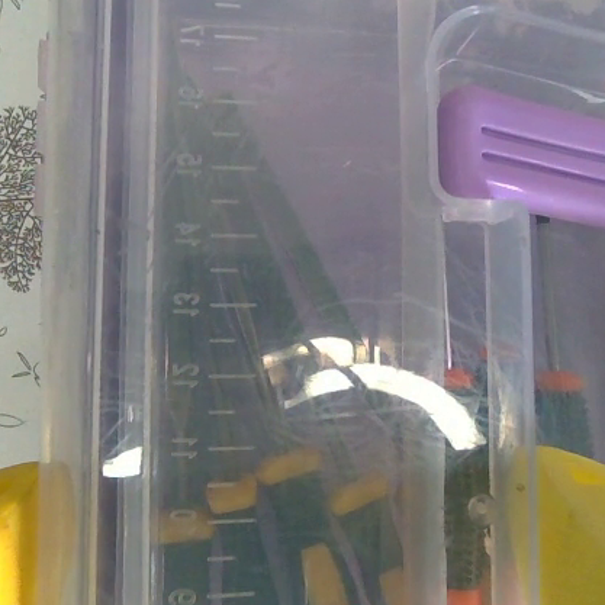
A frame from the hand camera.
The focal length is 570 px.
- How big a vertical shift, in the gripper's frame, aims the gripper at the purple handle at (573,169)?
- up by 3.9 centimetres
- Measured only along the gripper's pointing direction, how far away from the fingertips is the purple handle at (573,169)?
- around 5.6 centimetres
- Estimate the left/right move needed to align the gripper with the purple handle at (573,169).
- right by 6.5 centimetres
